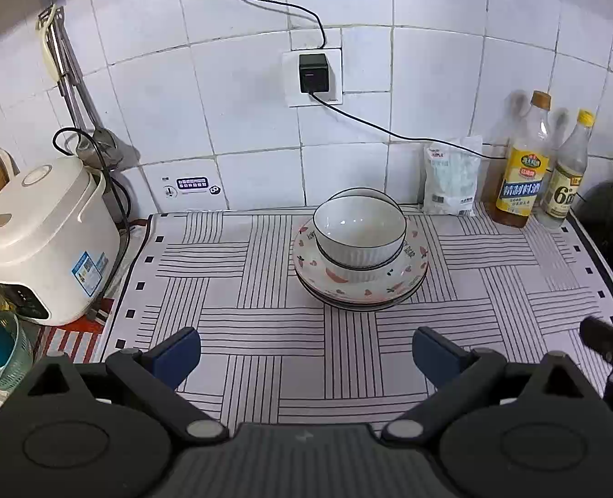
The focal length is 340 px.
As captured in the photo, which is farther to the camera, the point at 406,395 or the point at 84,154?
the point at 84,154

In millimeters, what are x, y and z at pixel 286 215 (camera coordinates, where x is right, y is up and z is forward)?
(-37, 64, 642)

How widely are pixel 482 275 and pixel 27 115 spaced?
0.91m

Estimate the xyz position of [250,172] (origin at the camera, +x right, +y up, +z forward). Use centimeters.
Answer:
(-10.3, 14.0, 60.9)

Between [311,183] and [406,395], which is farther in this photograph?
[311,183]

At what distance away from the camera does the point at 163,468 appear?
0.05 meters

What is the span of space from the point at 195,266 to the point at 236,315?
0.13 m

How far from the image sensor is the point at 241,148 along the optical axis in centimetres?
57.3

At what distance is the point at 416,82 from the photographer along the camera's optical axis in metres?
0.48

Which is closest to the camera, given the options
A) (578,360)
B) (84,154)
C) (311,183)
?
(578,360)

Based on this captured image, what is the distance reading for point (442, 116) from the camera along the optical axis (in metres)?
0.52

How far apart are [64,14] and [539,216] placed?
96.7cm

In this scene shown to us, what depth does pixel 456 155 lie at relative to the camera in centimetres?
53.8

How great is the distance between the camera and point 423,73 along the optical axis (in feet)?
1.54

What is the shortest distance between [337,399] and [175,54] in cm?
55.0

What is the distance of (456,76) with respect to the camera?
0.47m

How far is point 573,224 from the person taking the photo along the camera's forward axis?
0.58 m

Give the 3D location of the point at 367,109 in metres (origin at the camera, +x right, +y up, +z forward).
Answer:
(0.100, 0.228, 0.522)

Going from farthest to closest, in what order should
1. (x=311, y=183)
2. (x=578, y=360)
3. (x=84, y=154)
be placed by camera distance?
(x=311, y=183), (x=84, y=154), (x=578, y=360)

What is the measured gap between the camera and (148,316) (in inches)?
19.74

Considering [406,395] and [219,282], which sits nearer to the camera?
[406,395]

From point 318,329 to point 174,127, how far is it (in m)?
0.41

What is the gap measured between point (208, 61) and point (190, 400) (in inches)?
19.43
